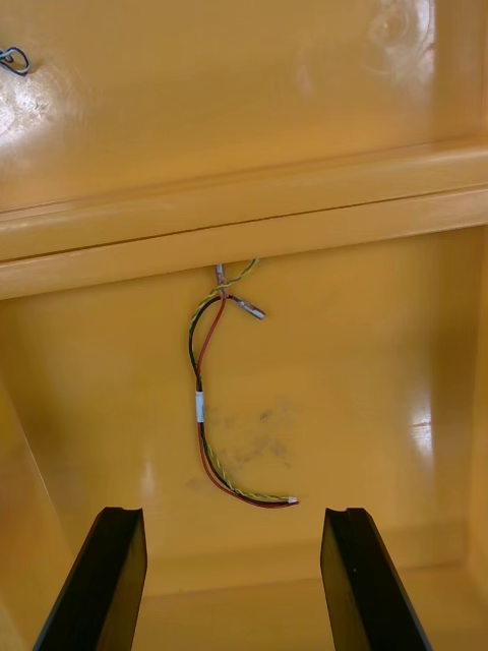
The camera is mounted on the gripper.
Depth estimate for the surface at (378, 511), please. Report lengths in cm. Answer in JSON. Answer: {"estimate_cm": 29.0}
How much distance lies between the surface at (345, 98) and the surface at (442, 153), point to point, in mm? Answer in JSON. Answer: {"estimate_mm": 72}
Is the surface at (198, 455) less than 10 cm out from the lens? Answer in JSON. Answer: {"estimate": false}
